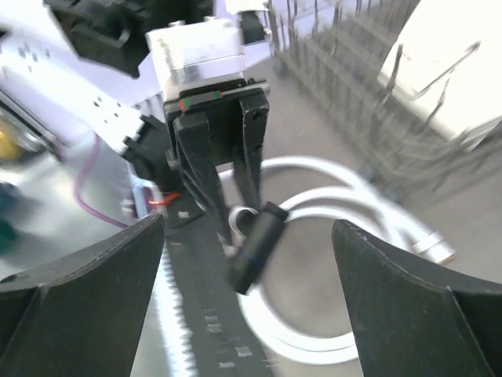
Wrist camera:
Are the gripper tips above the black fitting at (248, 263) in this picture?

Yes

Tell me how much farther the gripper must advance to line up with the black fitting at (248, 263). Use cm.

0.9 cm

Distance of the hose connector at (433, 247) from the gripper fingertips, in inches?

13.5 in

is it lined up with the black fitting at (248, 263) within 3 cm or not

No

